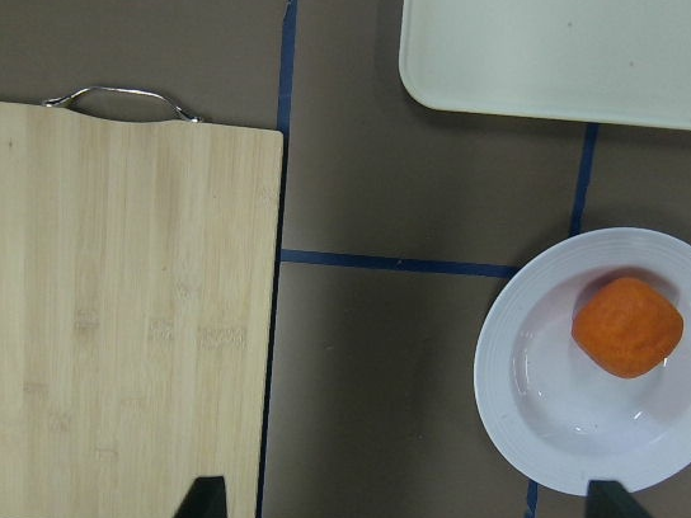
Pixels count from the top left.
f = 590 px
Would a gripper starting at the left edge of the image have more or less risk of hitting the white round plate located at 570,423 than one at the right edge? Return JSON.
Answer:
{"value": "less"}
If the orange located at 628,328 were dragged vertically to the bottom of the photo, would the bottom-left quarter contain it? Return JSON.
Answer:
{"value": "no"}
